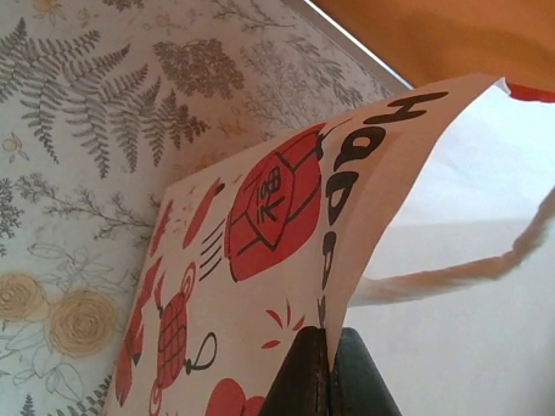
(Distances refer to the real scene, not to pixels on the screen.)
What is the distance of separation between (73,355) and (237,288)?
190 mm

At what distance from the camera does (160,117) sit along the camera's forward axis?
352 mm

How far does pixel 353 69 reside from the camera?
0.47m

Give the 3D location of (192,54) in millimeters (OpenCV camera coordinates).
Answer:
(-66, -122, 376)

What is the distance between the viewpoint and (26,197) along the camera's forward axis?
11.76 inches

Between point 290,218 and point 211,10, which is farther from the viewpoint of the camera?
point 211,10

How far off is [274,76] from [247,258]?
0.29 m

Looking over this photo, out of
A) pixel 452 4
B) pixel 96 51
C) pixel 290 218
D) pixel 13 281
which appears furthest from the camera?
pixel 452 4

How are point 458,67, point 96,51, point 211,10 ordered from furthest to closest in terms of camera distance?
point 458,67 > point 211,10 > point 96,51

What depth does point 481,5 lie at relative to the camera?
0.42 metres

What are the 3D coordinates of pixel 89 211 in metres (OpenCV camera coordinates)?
(-0.120, 0.002, 0.316)

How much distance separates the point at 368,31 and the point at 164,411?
428 mm

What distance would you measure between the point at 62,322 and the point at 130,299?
0.135ft

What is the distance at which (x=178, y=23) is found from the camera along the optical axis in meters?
0.37

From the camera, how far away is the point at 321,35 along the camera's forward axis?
455 mm

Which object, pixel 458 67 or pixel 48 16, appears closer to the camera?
pixel 48 16

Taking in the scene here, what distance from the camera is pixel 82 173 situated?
0.32m

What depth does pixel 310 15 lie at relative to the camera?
18.07 inches

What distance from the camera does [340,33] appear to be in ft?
1.57

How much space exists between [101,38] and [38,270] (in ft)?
0.54

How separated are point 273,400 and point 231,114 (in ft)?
1.10

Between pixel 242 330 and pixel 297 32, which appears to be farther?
pixel 297 32

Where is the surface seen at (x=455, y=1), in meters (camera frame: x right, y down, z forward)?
(0.169, -0.196, 0.429)
